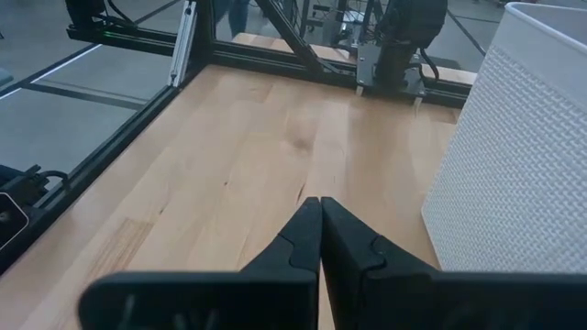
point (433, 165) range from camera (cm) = 41.5
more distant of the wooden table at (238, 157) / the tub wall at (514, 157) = wooden table
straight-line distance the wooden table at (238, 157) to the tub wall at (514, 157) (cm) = 29.1
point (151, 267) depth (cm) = 26.6
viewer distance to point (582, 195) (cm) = 15.7
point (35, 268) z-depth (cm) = 25.5
